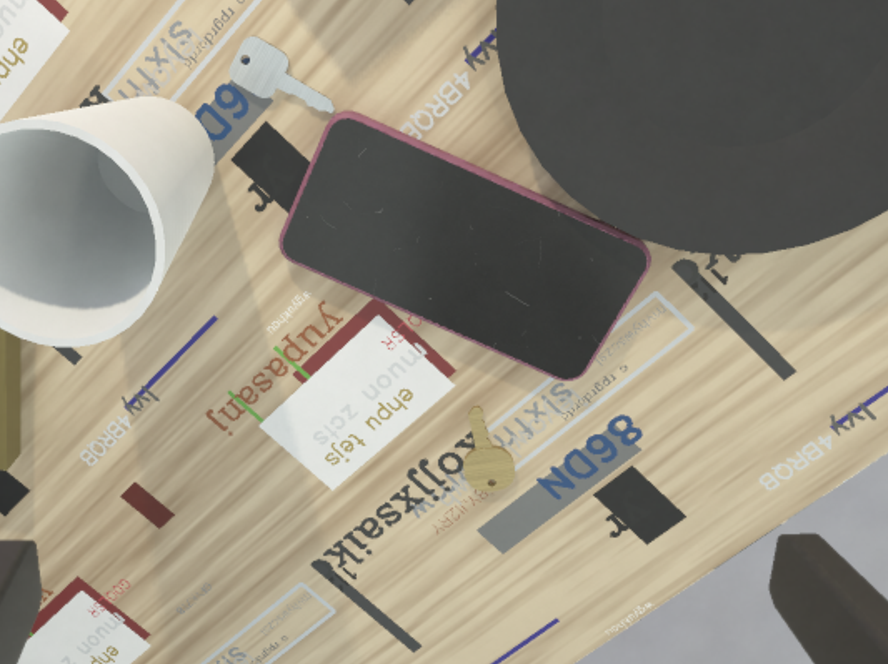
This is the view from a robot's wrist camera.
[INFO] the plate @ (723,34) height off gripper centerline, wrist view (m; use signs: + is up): 0.041
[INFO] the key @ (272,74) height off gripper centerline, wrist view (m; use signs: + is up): 0.023
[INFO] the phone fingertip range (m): 0.293
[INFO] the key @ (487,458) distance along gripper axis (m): 0.291
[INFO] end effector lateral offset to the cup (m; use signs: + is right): -0.109
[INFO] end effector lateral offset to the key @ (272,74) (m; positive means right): -0.029
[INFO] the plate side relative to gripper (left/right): right
